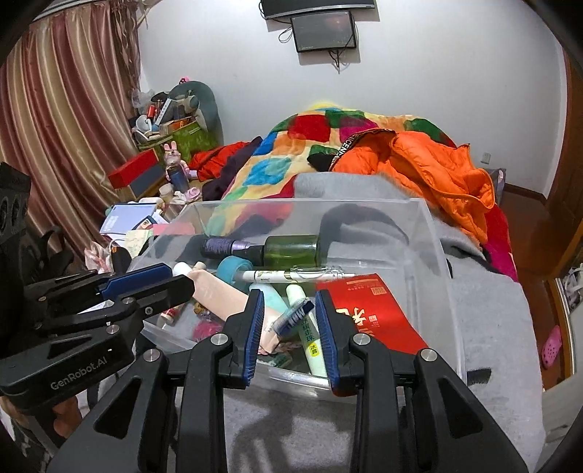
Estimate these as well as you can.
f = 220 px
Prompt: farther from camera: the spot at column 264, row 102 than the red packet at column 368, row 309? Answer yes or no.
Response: Yes

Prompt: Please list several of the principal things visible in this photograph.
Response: Robotic gripper, clear bin, assorted items, clothing, quilt, curtain, speaker

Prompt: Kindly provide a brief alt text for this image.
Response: Black robotic gripper over a clear bin of assorted items

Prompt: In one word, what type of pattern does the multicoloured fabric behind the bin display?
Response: Patchwork

